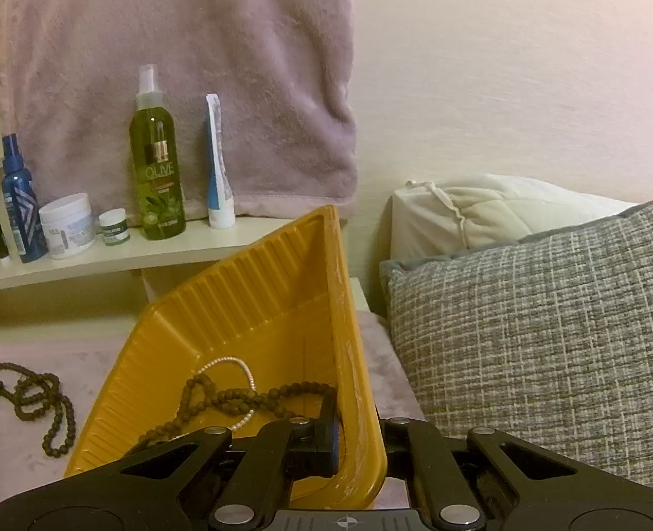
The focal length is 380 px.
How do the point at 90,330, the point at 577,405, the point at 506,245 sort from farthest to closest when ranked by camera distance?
1. the point at 90,330
2. the point at 506,245
3. the point at 577,405

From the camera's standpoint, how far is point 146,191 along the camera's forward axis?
1.119 feet

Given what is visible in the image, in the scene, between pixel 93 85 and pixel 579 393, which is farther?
pixel 93 85

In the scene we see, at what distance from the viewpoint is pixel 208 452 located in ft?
0.234

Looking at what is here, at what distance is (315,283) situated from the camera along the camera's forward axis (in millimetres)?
322

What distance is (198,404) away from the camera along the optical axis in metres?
0.265

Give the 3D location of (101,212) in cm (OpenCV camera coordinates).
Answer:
(-25.3, -6.5, 38.0)

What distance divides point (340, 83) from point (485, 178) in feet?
0.567

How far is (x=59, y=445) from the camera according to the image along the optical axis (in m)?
0.234

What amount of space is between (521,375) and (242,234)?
0.272 m

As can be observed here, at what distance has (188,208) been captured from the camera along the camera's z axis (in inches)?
15.25

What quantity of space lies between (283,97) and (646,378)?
0.376 meters

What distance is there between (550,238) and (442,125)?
213 mm

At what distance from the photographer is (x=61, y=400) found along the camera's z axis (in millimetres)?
274

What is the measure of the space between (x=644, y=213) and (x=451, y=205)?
7.48 inches

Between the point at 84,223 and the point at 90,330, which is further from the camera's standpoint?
the point at 90,330

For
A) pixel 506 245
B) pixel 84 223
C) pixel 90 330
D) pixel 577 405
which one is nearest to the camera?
pixel 577 405

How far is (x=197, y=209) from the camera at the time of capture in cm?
39.0

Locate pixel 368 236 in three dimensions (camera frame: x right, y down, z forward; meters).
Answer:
(0.052, -0.036, 0.481)

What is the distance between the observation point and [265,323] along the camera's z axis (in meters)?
0.332

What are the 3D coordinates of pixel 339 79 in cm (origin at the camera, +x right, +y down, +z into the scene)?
(1.1, -18.5, 35.1)

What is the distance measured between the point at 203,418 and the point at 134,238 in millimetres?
216

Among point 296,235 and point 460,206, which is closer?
point 296,235
